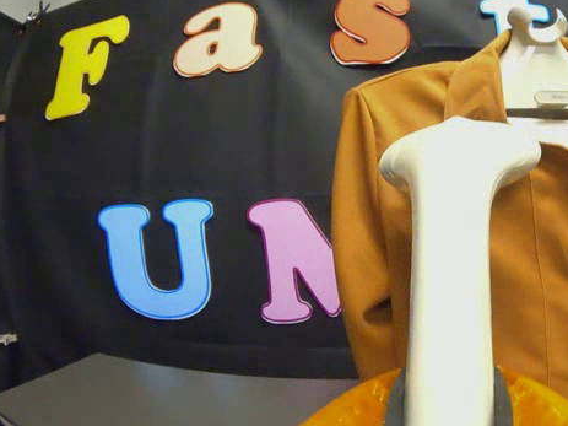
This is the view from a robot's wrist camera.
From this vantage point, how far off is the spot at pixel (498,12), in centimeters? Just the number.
84.8
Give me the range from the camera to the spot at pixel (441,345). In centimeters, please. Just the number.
11.1
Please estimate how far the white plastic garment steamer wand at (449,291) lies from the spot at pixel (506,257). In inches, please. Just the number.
8.5
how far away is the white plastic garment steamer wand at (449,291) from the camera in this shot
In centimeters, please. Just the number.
12.1
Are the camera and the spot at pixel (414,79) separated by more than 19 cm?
Yes
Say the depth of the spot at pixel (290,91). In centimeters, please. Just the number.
93.0
